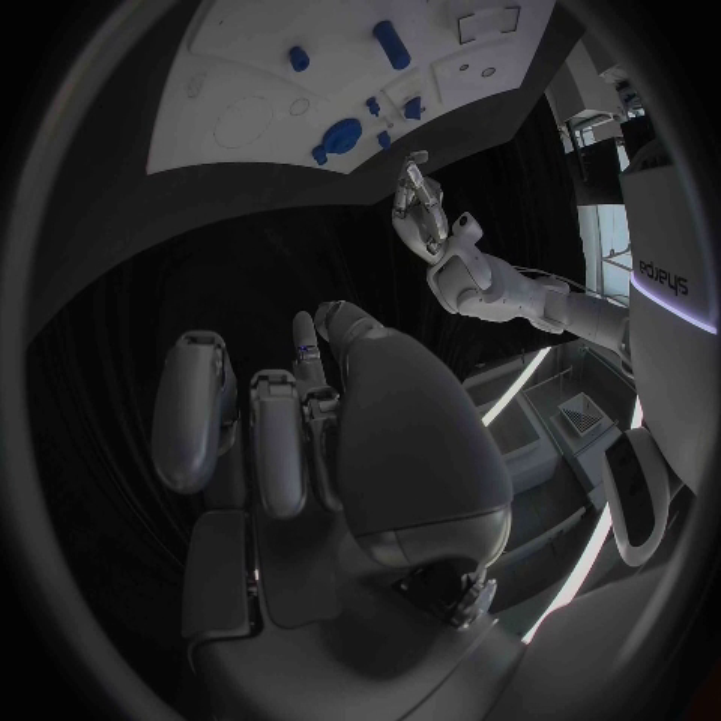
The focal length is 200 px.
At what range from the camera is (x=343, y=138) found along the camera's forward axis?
207mm

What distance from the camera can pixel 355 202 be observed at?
0.557 metres

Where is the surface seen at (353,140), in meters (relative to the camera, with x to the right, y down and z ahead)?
(-0.002, -0.239, 0.215)

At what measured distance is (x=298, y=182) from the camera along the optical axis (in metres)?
0.296

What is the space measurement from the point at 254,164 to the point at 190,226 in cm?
12.2

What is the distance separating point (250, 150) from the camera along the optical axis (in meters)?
0.164

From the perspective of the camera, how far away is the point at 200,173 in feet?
0.481

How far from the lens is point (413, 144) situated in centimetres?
31.6

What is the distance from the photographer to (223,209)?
235mm

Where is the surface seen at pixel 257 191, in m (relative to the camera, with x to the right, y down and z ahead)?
(-0.151, -0.210, 0.253)

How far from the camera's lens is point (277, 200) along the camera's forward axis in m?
0.314

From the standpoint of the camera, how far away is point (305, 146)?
0.209 metres

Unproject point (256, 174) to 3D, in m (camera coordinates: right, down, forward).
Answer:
(-0.135, -0.202, 0.214)

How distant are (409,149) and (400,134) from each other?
10.0 cm
